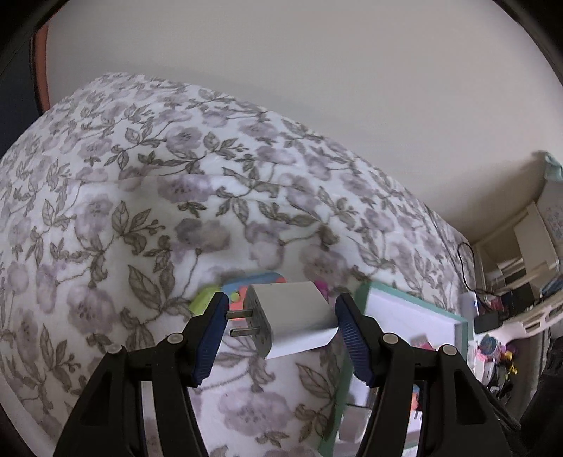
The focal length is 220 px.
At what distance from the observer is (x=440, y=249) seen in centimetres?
39.6

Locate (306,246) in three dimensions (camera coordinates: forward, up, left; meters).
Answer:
(0.282, -0.006, -0.034)

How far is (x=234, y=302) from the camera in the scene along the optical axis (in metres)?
0.203

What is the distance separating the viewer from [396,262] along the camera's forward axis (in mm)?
325

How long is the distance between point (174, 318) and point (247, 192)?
185 mm

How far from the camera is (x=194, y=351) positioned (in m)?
0.070

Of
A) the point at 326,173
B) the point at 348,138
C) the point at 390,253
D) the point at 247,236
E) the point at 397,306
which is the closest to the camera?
the point at 247,236

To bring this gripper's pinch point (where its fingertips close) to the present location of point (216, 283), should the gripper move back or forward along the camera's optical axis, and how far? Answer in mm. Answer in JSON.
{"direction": "forward", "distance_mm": 93}

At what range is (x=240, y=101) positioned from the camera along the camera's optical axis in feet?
1.314

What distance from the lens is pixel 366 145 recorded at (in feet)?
1.417

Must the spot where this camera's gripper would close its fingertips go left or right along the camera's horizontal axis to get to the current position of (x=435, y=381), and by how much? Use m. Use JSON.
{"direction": "right", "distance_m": 0.058}

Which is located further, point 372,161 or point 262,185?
point 372,161

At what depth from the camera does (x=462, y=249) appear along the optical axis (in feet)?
1.471

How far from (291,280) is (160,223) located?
6.77 inches

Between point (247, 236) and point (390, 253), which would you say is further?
point (390, 253)

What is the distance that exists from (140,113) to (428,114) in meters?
0.595

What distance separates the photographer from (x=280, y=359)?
0.207 metres

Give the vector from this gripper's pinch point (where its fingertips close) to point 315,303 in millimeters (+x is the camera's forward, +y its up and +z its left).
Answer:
(-15, 0, -19)

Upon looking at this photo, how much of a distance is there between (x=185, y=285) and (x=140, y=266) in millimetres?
58

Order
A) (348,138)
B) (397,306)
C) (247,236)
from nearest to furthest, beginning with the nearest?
(247,236)
(397,306)
(348,138)

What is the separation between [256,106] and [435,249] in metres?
0.503

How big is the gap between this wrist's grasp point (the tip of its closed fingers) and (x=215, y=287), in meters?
0.105

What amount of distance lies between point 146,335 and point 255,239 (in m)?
0.170

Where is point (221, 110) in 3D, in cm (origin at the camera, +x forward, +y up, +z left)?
(36.6, 26.5, 11.9)

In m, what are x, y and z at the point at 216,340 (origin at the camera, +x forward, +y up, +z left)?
(0.090, -0.046, 0.030)

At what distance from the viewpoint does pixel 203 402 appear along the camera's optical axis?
0.161m

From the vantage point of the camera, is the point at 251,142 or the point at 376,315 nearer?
the point at 376,315
